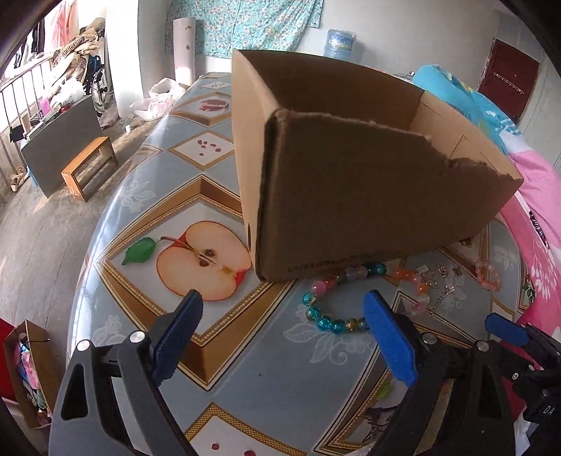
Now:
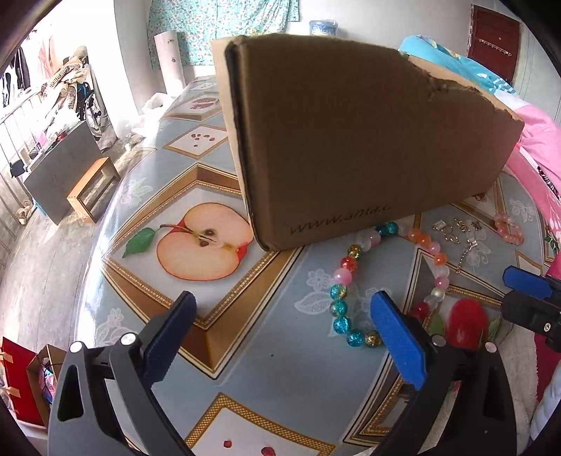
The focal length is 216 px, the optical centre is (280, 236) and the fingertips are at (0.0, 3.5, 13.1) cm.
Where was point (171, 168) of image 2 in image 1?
[175, 175]
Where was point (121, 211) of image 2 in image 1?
[122, 214]
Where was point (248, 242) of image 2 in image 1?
[245, 269]
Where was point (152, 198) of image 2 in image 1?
[154, 205]
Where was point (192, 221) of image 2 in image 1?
[193, 238]
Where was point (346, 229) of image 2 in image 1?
[336, 268]
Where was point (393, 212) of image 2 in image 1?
[382, 256]
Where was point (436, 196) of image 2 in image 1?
[424, 244]
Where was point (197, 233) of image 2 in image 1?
[197, 252]
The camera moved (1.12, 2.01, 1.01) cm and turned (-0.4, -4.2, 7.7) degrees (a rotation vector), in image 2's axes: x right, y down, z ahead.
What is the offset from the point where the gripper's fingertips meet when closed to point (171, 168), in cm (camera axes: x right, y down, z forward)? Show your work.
Match in image 1: (175, 175)
Lens distortion: too large to triangulate
Estimated depth ≈ 19.0 cm
Right of the camera ≈ -11.0 cm
Down from the camera ≈ -6.9 cm
Offset = (right, down, depth) - fingertips = (-11.0, -6.9, 19.0) - (0.0, 3.5, 13.1) = (-11.0, -10.4, 5.9) cm
Between the fingers? no
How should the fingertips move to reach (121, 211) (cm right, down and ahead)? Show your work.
Match in image 1: (122, 214)
Lens distortion: too large to triangulate
Estimated depth ≈ 15.8 cm
Right of the camera ≈ -14.6 cm
Down from the camera ≈ -2.3 cm
Offset = (right, down, depth) - fingertips = (-14.6, -2.3, 15.8) - (0.0, 3.5, 13.1) = (-14.6, -5.8, 2.7) cm
Between the fingers? no
